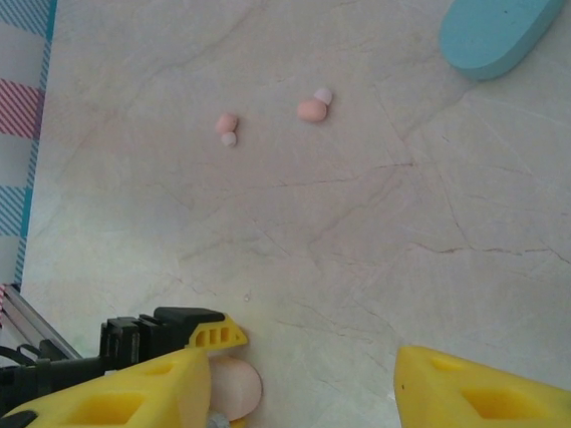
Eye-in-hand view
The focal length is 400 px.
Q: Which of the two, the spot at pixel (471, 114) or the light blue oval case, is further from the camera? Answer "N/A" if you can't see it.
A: spot at pixel (471, 114)
